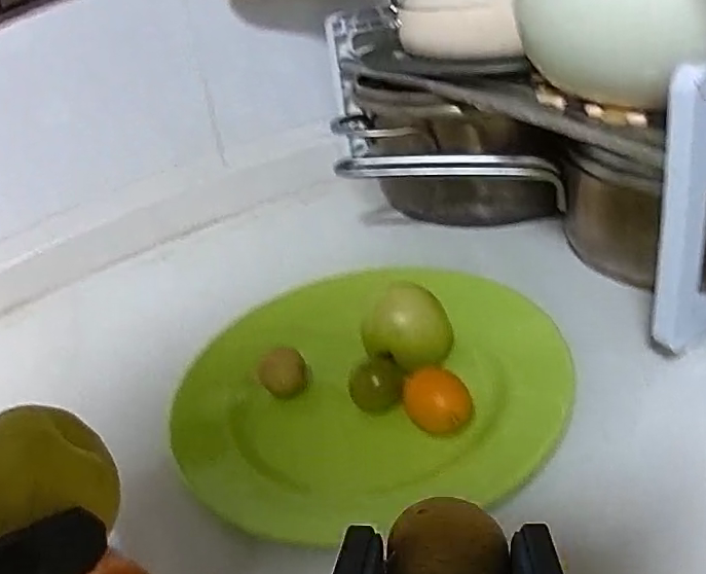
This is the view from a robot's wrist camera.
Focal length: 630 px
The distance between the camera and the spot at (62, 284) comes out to 56 centimetres.
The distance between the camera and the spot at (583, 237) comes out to 42 centimetres.
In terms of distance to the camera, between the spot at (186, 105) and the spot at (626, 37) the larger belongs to the spot at (186, 105).
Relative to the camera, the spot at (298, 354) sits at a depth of 36 centimetres.
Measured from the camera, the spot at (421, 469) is 29 centimetres away.
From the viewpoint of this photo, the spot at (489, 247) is 48 centimetres away.
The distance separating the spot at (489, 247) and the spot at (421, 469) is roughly 23 centimetres.
